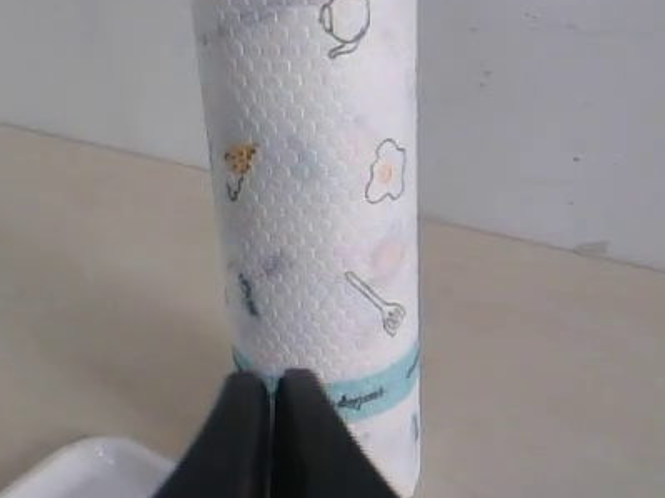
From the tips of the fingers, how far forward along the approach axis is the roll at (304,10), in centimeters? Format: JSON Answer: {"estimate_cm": 16.4}
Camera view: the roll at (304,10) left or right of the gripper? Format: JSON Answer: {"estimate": "right"}
